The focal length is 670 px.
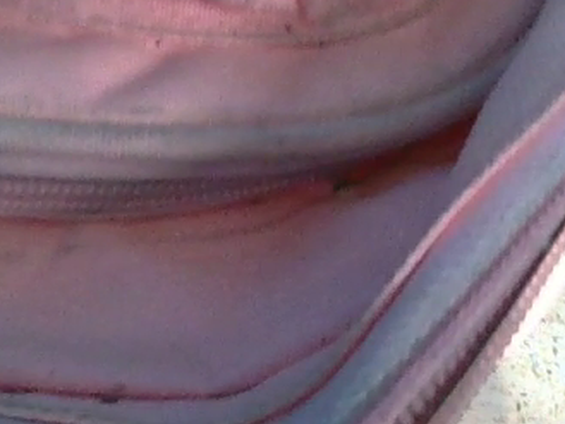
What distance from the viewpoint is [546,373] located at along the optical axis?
24.7 cm

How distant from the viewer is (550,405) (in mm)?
243

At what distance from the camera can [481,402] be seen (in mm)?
231

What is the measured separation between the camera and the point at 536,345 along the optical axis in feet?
0.82
